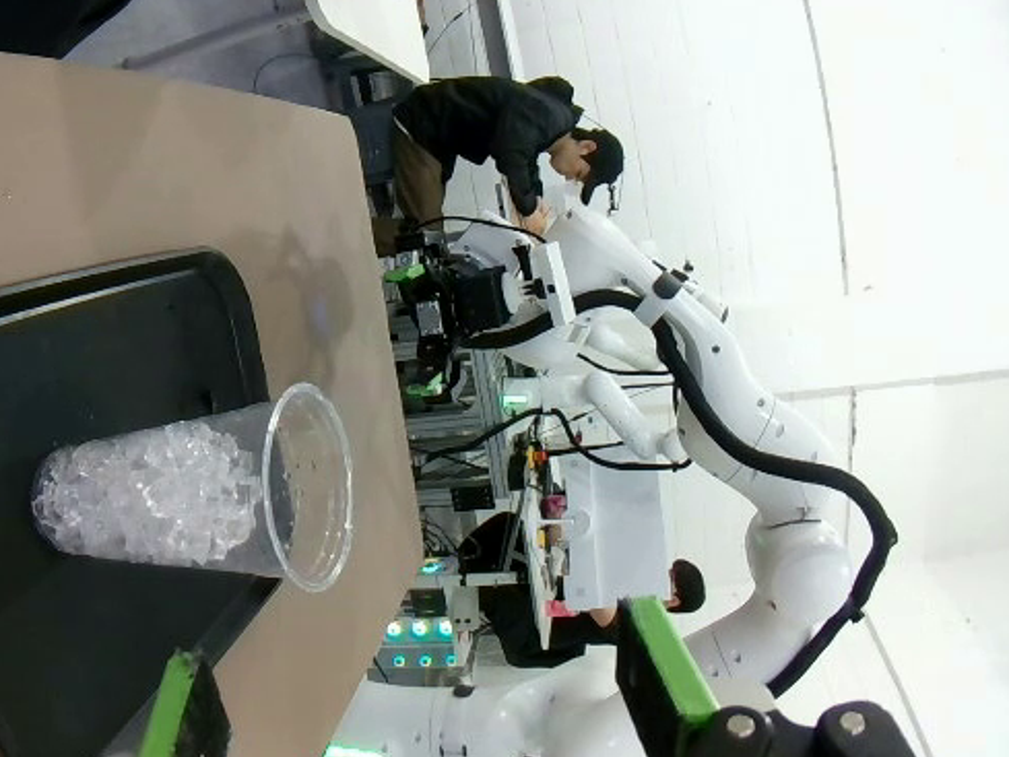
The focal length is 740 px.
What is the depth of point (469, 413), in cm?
257.7
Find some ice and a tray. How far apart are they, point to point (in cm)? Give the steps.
Ice: at (170, 494), depth: about 30.9 cm
Tray: at (13, 372), depth: about 33.8 cm
Offset in the image plane: about 11.3 cm
Depth offset = 33.8 - 30.9 = 2.9 cm
Total distance = sqrt(offset in the image plane^2 + depth offset^2) = sqrt(11.3^2 + 2.9^2) = 11.7 cm
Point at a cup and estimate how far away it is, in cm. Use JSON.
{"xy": [242, 489], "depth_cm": 29.5}
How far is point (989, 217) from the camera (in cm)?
314.6
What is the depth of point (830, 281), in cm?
359.6
